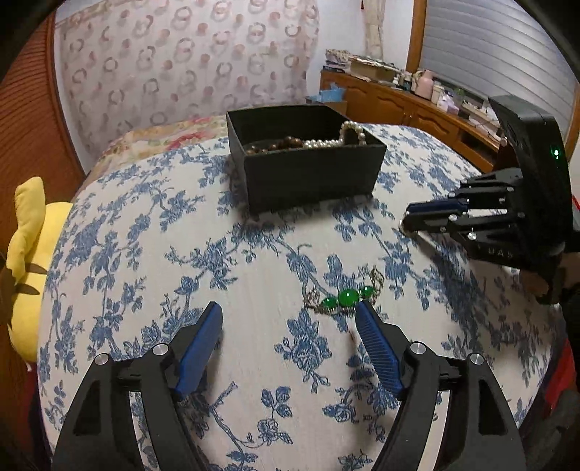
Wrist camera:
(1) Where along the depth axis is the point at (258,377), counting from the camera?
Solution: approximately 10.8 cm
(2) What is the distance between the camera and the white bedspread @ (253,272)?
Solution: approximately 15.2 cm
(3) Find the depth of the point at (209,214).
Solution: approximately 18.7 cm
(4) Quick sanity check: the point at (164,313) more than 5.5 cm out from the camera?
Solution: yes
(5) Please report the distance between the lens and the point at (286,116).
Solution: approximately 24.0 cm
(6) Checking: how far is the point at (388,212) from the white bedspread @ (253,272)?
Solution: approximately 13.9 cm
